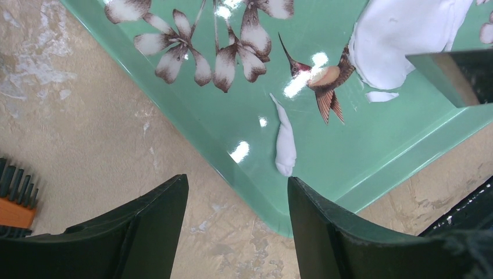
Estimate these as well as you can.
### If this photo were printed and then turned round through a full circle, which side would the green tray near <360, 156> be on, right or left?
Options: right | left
right

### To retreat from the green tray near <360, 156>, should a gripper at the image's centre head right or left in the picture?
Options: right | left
left

